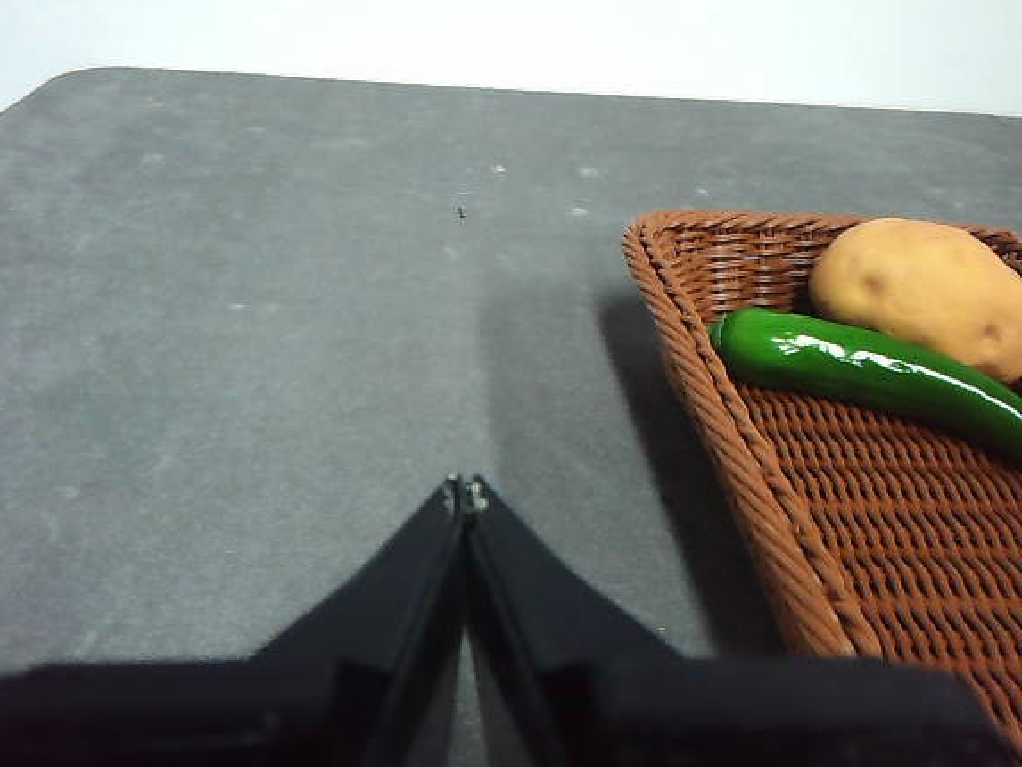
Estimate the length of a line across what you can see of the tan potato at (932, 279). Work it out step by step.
Real span ≈ 5.2 cm
Endpoints: (910, 342), (951, 228)
Span in pixels = √((951 - 910)² + (342 - 228)²) = 121 px
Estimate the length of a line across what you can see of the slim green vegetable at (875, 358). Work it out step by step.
Real span ≈ 2.9 cm
Endpoints: (862, 404), (883, 334)
Span in pixels = √((883 - 862)² + (404 - 334)²) = 73 px
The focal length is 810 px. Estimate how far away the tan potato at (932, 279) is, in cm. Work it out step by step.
Depth = focal length × real span / span in pixels = 810 × 5.2 / 121 = 34.8 cm
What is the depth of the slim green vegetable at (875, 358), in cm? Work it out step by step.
Depth = focal length × real span / span in pixels = 810 × 2.9 / 73 = 32.2 cm
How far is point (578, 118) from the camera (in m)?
0.68
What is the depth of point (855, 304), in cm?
33.5
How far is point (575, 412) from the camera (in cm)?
34.3
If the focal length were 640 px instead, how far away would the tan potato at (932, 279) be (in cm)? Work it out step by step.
Depth = focal length × real span / span in pixels = 640 × 5.2 / 121 = 27.5 cm
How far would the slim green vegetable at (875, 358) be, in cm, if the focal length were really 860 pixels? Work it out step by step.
Depth = focal length × real span / span in pixels = 860 × 2.9 / 73 = 34.2 cm
